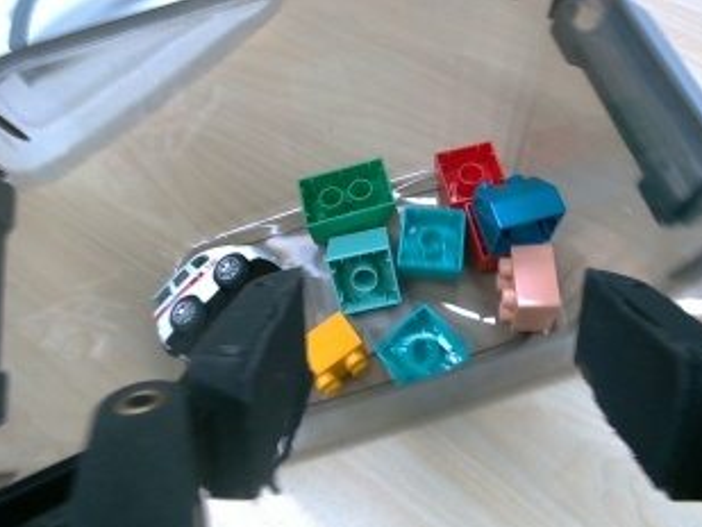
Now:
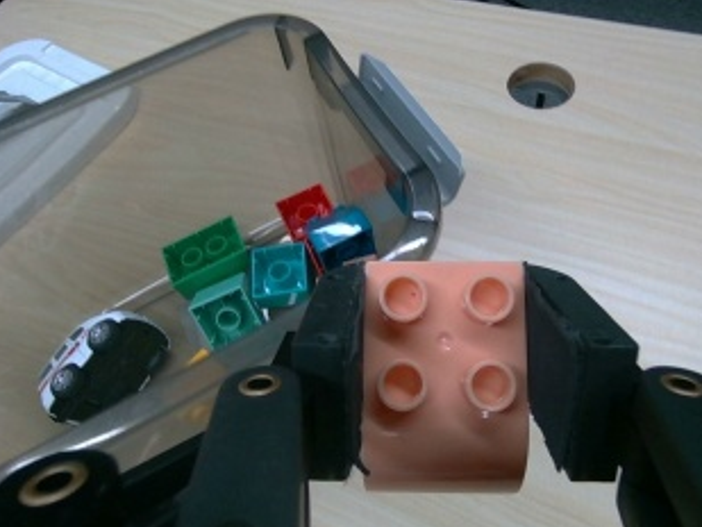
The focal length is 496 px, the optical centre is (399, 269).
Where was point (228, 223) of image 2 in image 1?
[376, 166]
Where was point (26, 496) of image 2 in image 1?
on the gripper
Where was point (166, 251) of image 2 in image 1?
[303, 184]
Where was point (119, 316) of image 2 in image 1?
[250, 254]
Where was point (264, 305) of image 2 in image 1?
[405, 271]
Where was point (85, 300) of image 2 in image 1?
[202, 219]
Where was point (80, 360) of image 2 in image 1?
[204, 293]
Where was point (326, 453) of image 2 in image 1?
on the gripper
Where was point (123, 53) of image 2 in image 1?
out of view
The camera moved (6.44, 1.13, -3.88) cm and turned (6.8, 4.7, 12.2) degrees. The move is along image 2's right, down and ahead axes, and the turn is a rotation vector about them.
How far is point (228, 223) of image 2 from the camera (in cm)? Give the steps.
Same point in image 1: (376, 166)
Lens distortion: small
Without the rotation = (376, 166) rotated by (-6.8, -4.7, -12.2) degrees = (321, 237)
Disparity in x = 321 - 228 = 93 px
Pixels from centre = 321 - 399 = -78 px
Depth = (focal length * move right - pixels from centre * move ahead) / disparity = (496 * 6.44 - (-78) * (-3.88)) / 93 = (3194.24 - 302.64) / 93 = 2891.6 / 93 = 31.1 cm
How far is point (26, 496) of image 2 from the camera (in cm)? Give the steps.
Same point in image 1: it moves with the camera, so can't triangulate
Depth by eye ≈ 5.4 cm
